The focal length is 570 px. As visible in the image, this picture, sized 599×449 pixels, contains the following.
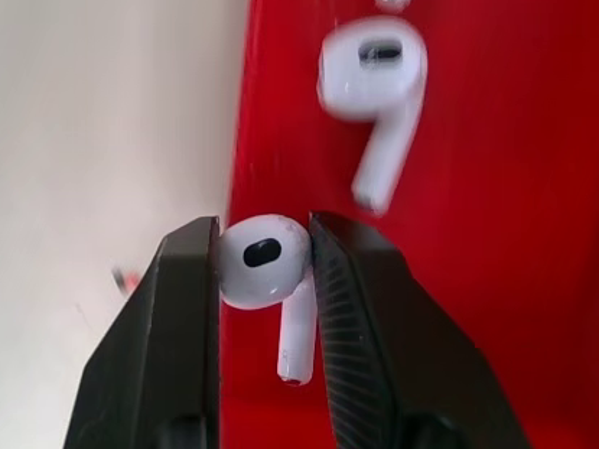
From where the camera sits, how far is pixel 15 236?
133 mm

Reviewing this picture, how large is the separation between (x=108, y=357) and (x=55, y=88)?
82 mm

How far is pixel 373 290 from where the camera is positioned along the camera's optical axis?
0.239 feet

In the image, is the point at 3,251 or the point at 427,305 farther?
the point at 3,251

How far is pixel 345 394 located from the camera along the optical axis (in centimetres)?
7.7

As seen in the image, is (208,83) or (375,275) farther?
(208,83)

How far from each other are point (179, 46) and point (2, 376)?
95mm

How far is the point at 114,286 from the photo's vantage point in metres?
0.14

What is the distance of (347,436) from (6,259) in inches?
3.89

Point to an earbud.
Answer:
(261, 267)

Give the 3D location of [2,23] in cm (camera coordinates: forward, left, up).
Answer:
(12.0, 6.7, 4.5)

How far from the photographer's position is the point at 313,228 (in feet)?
0.33

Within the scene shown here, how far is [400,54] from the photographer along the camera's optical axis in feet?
0.37

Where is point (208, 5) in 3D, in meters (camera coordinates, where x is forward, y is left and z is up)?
(0.121, 0.020, 0.048)

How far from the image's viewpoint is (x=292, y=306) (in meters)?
0.11

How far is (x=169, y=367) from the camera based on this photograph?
0.06 m

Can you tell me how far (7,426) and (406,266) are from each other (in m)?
0.12
